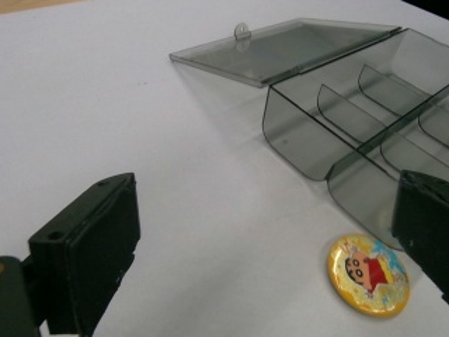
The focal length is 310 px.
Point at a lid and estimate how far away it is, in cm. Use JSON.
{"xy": [268, 54], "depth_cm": 30.6}
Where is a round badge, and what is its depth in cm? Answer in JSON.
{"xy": [365, 268], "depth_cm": 15.8}
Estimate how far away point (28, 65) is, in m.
0.254
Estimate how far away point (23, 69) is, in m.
0.250
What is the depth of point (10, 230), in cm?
15.9
